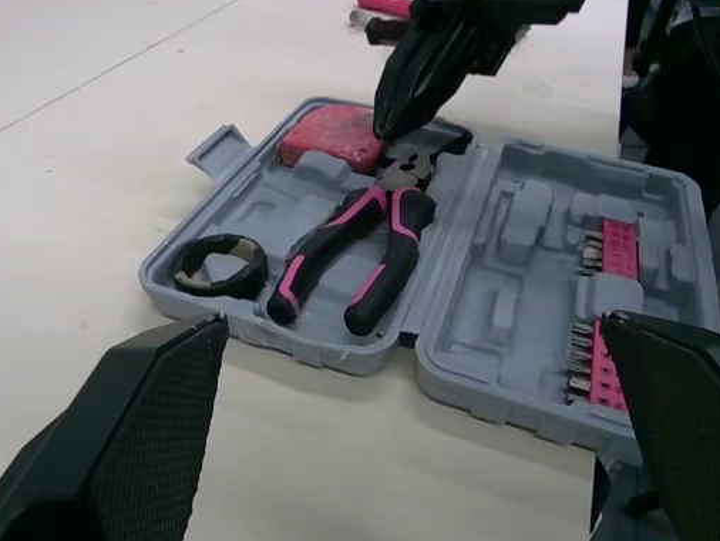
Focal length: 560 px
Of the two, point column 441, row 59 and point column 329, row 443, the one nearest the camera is point column 329, row 443.
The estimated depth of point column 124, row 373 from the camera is 0.072 metres.
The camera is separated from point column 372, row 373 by 0.236 metres.
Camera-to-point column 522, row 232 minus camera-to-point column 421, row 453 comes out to 0.078 metres.
